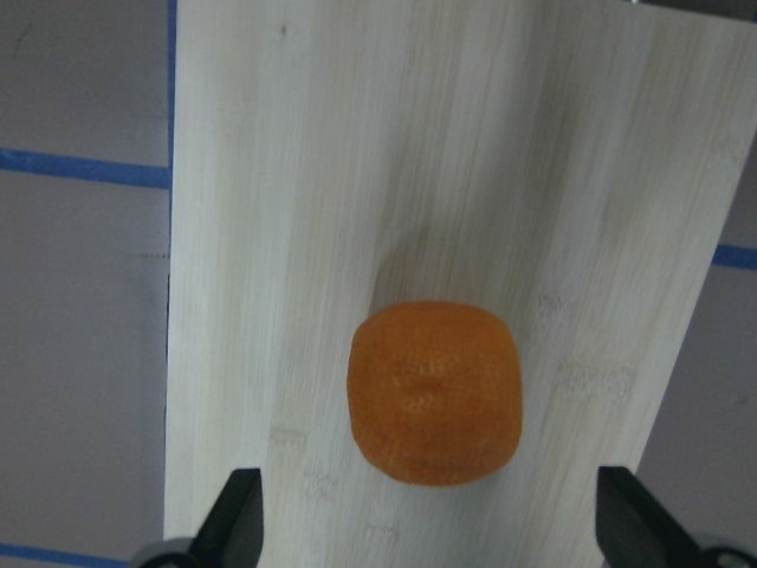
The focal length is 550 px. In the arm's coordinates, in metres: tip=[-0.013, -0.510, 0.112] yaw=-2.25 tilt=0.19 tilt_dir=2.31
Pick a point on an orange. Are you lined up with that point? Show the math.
Orange: pixel (434, 395)
Spot straight below the gripper: (419, 415)
Offset right in the image ≈ 0.005 m
Offset up in the image ≈ 0.007 m
Image right, in the arm's axes = (cos(yaw), sin(yaw)) = (cos(-2.25), sin(-2.25)) = (-0.628, -0.778)
Image up, in the arm's axes = (-sin(yaw), cos(yaw)) = (0.778, -0.628)
Move = offset right × image right + offset up × image up = 0.005 × (-0.628, -0.778) + 0.007 × (0.778, -0.628) = (0.002, -0.008) m
New position = tip + move = (-0.013, -0.510) + (0.002, -0.008) = (-0.011, -0.518) m
Length of the move = √(0.002² + (-0.008)²) = 0.008 m
Lined up (within 0.02 m)? 0.008 < 0.02, so yes
